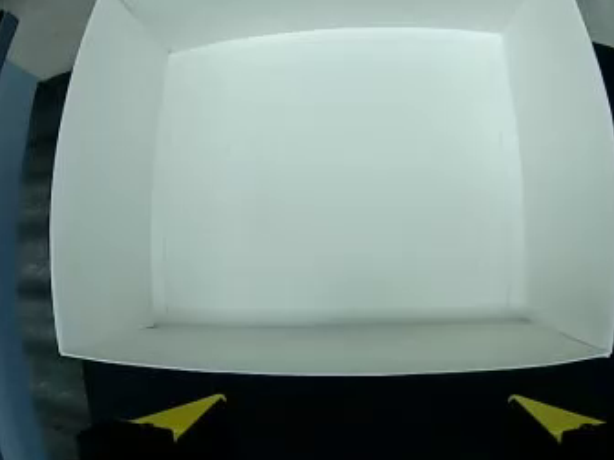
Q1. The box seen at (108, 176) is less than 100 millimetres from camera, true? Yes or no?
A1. no

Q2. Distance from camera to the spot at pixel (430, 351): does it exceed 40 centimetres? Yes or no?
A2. no

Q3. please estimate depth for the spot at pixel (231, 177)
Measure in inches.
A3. 14 inches

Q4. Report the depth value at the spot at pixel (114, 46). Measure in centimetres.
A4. 29 centimetres

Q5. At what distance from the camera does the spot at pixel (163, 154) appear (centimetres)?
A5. 38 centimetres

